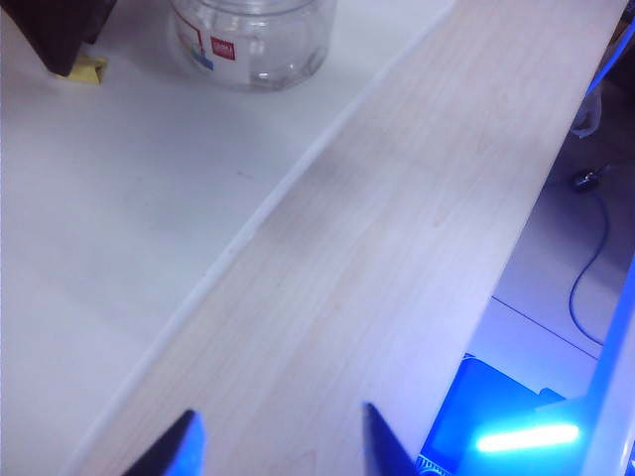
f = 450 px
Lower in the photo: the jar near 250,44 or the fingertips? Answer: The fingertips.
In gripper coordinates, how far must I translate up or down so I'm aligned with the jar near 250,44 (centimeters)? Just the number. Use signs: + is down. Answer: -5.2
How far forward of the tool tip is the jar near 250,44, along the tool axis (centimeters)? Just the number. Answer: 21.1
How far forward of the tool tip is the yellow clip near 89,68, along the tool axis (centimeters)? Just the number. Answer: 21.7
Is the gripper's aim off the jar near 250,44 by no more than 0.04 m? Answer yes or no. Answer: No.
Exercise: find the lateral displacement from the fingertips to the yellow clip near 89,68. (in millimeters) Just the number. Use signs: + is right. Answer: -133
